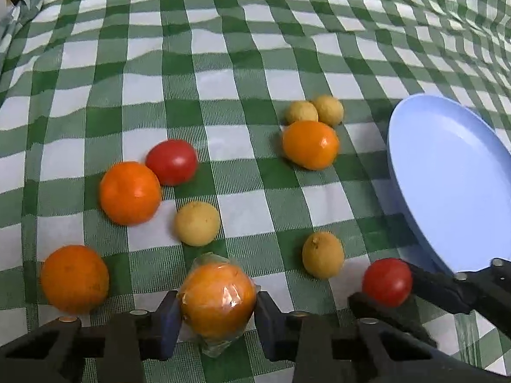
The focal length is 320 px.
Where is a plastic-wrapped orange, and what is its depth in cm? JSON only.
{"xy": [215, 296], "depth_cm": 13.8}
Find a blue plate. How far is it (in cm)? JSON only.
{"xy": [469, 208], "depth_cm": 22.8}
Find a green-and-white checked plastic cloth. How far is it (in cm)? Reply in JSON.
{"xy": [147, 37], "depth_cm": 26.6}
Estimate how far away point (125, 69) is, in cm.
24.5
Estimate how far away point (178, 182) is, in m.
0.20
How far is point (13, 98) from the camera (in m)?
0.22
